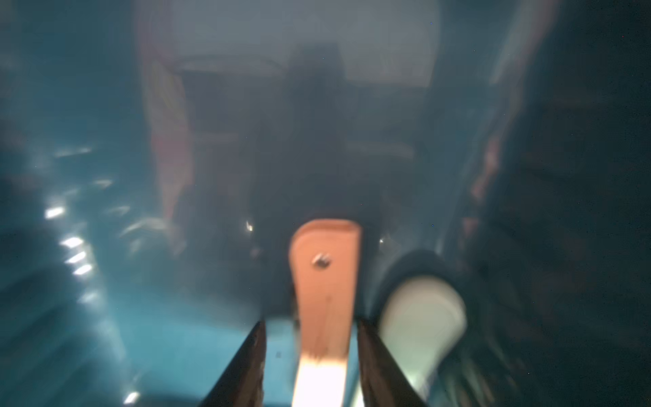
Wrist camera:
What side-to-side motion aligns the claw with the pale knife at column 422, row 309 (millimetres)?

right by 38

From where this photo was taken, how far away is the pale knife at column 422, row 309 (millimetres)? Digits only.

82

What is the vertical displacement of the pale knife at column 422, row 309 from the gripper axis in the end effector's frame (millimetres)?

up by 19

